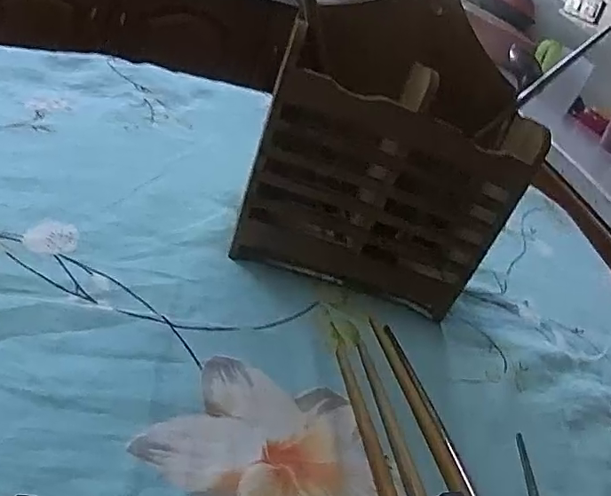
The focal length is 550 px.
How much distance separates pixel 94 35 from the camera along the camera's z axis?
1126 mm

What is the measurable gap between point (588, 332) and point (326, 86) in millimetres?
305

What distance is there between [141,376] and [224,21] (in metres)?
1.12

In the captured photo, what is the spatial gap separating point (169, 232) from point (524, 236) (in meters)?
0.37

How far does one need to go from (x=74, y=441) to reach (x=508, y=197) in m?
0.25

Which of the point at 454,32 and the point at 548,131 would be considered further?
the point at 454,32

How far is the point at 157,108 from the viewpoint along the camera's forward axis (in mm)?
455

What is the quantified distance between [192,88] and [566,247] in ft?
1.39

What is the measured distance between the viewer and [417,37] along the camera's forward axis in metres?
0.30

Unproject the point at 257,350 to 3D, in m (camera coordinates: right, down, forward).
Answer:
(-0.023, 0.048, 0.255)

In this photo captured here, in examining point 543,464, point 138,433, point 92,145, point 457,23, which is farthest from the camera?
point 92,145

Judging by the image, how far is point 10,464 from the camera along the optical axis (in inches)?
6.28

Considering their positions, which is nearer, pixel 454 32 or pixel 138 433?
pixel 138 433

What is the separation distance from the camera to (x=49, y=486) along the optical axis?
0.16m

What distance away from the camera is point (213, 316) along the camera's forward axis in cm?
26.5

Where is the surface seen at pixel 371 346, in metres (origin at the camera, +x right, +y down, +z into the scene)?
(0.036, 0.052, 0.291)

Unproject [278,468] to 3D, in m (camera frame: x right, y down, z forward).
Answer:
(-0.010, 0.087, 0.203)

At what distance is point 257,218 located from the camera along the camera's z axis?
30.2cm

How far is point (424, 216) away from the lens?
30.1cm

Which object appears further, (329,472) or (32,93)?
(32,93)

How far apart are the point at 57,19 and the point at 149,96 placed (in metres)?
0.83

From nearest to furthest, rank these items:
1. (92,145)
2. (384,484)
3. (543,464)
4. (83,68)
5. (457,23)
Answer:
(384,484) → (543,464) → (457,23) → (92,145) → (83,68)

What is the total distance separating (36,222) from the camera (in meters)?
0.28
